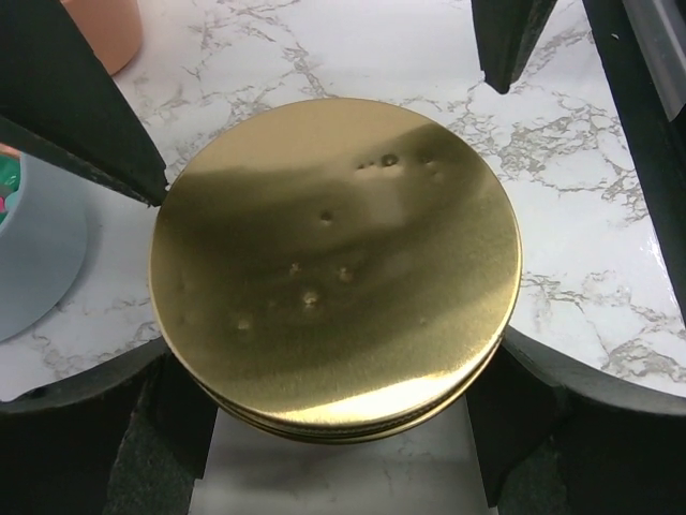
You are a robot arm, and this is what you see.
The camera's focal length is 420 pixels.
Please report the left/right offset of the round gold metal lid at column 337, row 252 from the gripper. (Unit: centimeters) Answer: The side offset from the fingertips to the round gold metal lid at column 337, row 252 works out to 0.1 cm left.
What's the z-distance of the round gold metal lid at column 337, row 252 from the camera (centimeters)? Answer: The estimated depth of the round gold metal lid at column 337, row 252 from the camera is 9.0 cm.
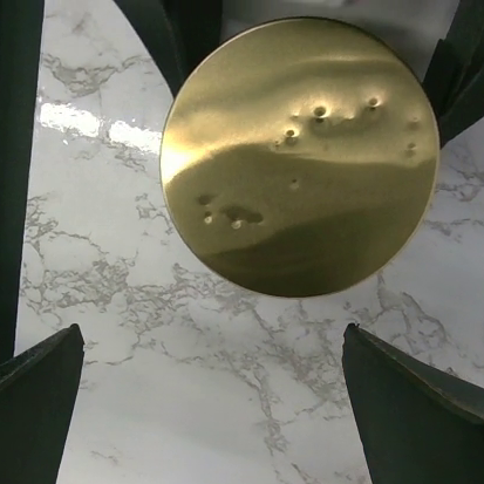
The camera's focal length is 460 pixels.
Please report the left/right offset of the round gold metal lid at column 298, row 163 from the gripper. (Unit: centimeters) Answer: The side offset from the fingertips to the round gold metal lid at column 298, row 163 works out to 2.6 cm right.
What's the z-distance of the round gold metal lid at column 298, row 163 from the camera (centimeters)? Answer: The estimated depth of the round gold metal lid at column 298, row 163 from the camera is 13.2 cm.
